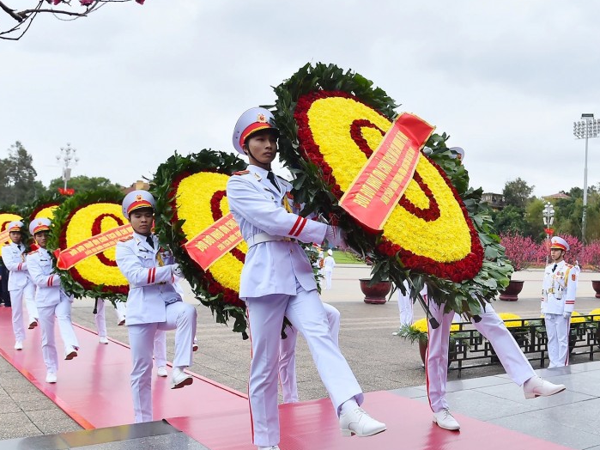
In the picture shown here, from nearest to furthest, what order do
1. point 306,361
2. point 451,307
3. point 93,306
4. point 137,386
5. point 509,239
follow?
1. point 451,307
2. point 137,386
3. point 306,361
4. point 93,306
5. point 509,239

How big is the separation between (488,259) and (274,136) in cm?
162

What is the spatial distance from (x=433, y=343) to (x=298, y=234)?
5.47ft

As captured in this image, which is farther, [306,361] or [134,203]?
[306,361]

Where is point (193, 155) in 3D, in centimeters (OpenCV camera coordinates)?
(-99, -65, 601)

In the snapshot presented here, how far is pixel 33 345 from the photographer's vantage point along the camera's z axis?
11059 millimetres

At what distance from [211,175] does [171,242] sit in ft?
2.92

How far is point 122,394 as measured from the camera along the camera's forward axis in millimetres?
7396

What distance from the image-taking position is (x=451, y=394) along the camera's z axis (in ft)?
19.3

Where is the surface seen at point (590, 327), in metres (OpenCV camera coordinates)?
(4.97, 1.75, 10.65)

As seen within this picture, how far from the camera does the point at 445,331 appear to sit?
471 centimetres

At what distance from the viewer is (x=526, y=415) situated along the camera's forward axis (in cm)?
520

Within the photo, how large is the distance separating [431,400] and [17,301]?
8.46 meters

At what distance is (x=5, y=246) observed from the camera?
462 inches

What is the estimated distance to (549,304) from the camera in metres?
9.42

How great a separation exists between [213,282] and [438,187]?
6.58ft

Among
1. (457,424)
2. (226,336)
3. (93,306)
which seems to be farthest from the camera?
(93,306)

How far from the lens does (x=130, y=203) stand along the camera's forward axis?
609cm

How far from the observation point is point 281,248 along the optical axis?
12.8ft

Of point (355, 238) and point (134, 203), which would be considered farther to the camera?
point (134, 203)

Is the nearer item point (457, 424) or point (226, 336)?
point (457, 424)

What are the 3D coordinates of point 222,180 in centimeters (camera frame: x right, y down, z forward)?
(-72, -42, 605)

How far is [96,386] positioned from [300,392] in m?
2.43
